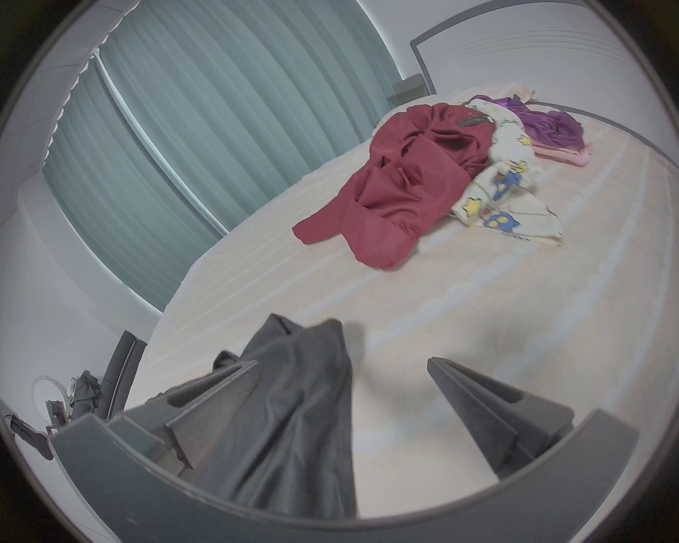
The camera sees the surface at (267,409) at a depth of 5.6 inches.
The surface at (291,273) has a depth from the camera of 12.2 inches.
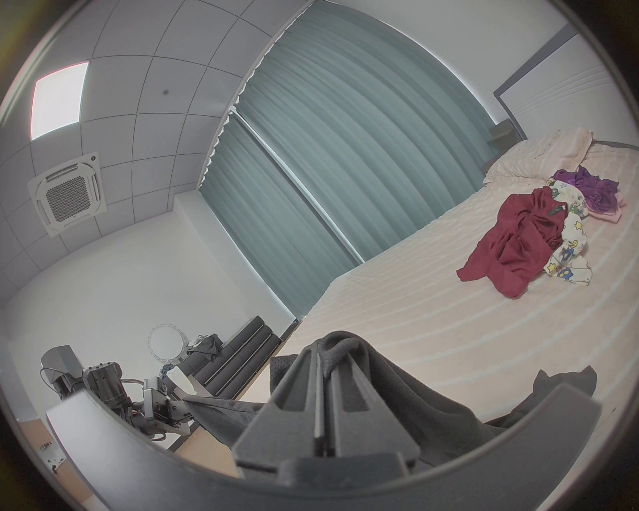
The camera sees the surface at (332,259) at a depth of 77.9 inches.
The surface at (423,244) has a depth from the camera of 35.3 inches.
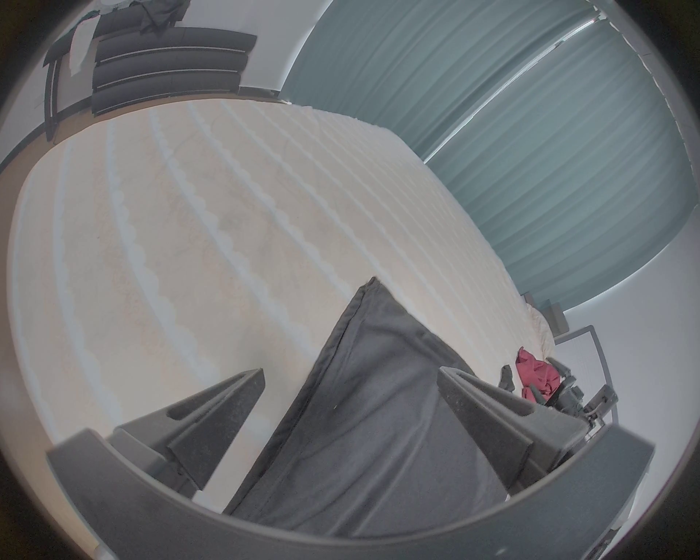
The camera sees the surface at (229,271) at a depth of 6.0 inches.
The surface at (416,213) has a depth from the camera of 18.0 inches.
